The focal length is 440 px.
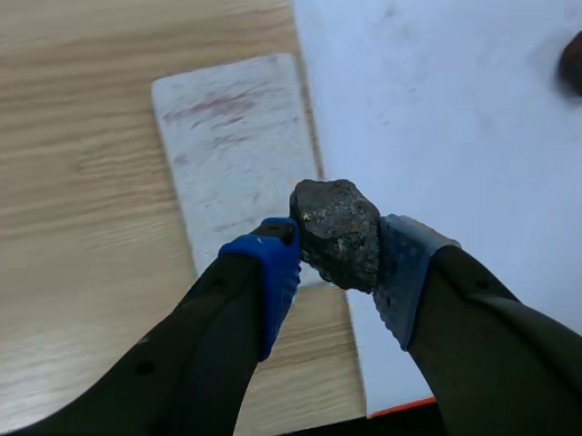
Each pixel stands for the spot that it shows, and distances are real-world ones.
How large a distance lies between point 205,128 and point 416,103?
0.094 meters

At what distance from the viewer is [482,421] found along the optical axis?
0.296 feet

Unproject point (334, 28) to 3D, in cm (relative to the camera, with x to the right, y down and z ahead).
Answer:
(1.9, -8.2, 19.4)

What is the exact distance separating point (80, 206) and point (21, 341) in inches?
2.77

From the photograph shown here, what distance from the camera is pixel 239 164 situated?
0.186 meters

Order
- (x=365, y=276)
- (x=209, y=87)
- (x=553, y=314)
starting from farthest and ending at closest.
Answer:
(x=553, y=314)
(x=209, y=87)
(x=365, y=276)

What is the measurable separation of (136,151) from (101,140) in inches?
0.61

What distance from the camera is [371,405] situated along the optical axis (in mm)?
216

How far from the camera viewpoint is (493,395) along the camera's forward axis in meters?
0.086

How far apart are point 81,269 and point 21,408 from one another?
7.6cm

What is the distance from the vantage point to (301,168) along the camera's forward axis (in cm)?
18.8

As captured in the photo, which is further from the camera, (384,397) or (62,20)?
(384,397)

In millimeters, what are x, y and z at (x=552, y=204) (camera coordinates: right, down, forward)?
(125, -7, 208)

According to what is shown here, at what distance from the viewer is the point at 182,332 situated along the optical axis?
0.084 m

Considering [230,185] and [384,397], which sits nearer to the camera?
[230,185]

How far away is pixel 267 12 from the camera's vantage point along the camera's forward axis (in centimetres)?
19.2

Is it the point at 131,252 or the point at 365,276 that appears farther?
the point at 131,252

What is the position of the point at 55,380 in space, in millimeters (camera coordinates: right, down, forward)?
(-112, 77, 206)

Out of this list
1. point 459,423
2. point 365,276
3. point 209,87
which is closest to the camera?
point 459,423

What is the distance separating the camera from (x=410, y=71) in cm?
19.8

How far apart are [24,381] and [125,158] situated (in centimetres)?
11.7

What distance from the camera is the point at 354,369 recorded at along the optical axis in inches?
8.43

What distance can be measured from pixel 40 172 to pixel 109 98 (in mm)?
45
